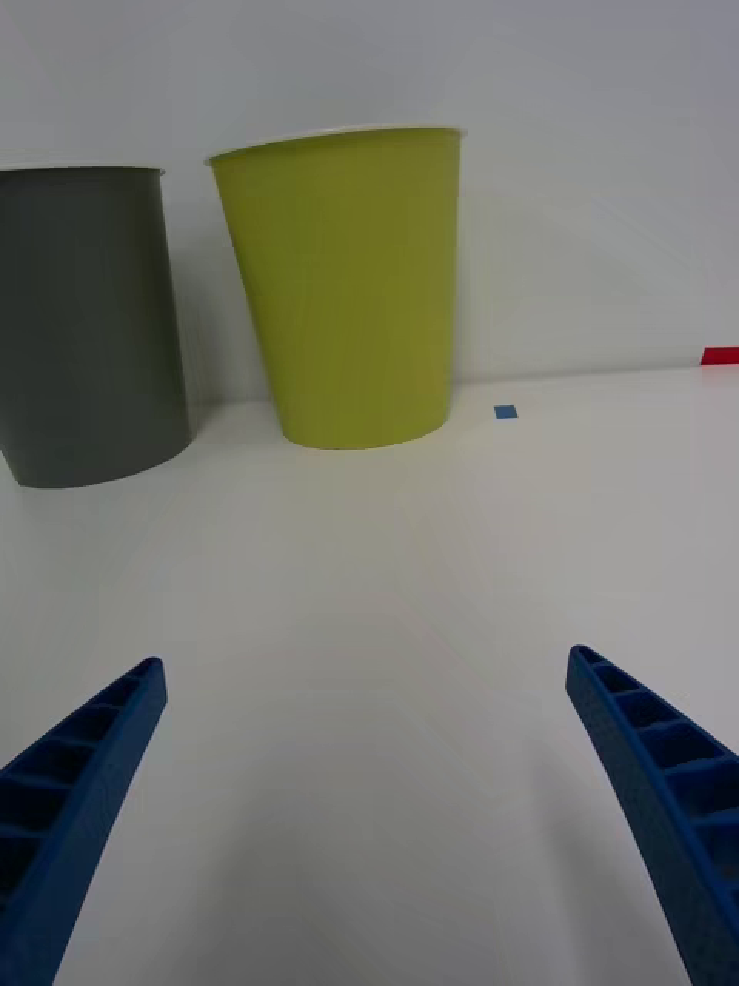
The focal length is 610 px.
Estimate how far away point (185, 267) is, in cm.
61.4
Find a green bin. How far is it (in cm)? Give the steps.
Location: (347, 295)
Opposite edges: (332, 135), (377, 446)
Size in pixels = √((377 − 332)² + (446 − 135)²) = 314 px
Physical size ≈ 22.6 cm
Distance = focal length × physical size ÷ size in pixels = 610 × 22.6 ÷ 314 = 43.9 cm
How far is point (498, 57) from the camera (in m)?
0.515
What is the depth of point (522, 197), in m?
0.566
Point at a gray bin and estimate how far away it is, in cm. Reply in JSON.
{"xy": [85, 332], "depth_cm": 44.6}
